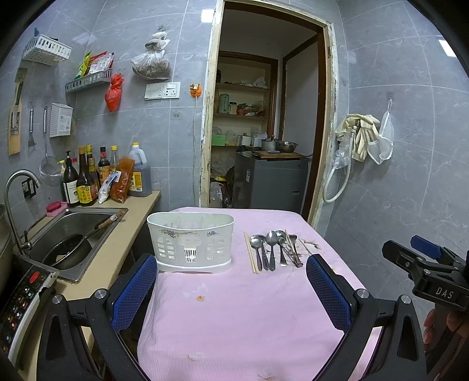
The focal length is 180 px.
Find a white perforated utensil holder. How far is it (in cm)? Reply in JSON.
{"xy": [189, 241], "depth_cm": 35.2}
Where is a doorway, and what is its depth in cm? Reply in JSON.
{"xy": [280, 114], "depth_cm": 184.7}
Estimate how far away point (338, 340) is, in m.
0.208
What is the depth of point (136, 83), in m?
0.635
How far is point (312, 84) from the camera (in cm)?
118.2
